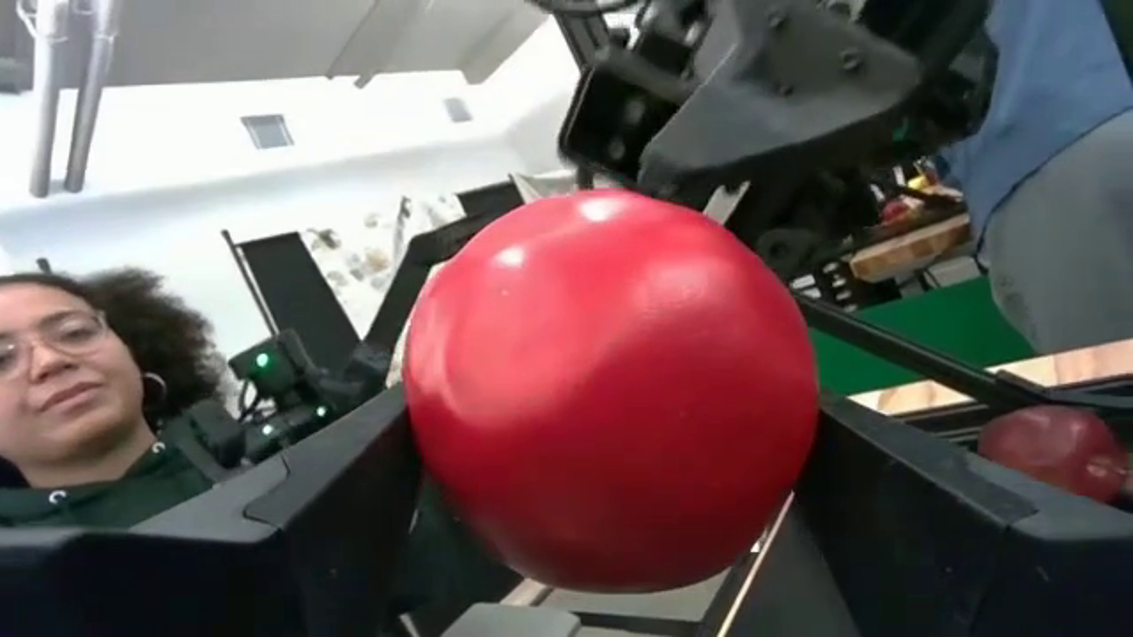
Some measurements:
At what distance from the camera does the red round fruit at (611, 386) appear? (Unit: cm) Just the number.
8
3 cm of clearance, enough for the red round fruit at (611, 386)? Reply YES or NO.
NO
